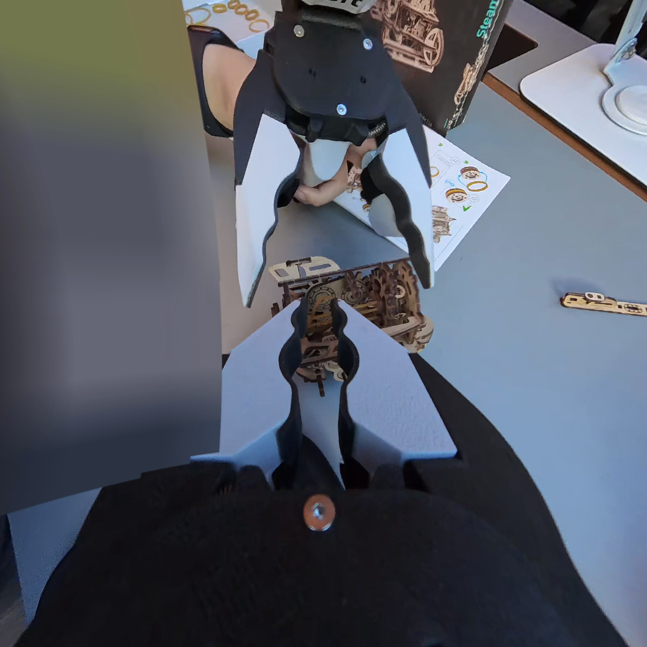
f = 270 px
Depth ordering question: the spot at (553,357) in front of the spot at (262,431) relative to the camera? no
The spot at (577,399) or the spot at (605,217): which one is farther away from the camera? the spot at (605,217)
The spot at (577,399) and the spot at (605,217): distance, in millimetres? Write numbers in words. one hundred eighty-four millimetres
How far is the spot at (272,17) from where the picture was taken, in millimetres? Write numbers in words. three hundred eighty-three millimetres
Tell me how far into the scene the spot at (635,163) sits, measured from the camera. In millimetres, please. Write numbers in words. two hundred seventy-four millimetres
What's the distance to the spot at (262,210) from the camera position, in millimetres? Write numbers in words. one hundred forty-seven millimetres
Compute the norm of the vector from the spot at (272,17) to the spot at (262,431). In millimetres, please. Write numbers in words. five hundred fifty-nine millimetres
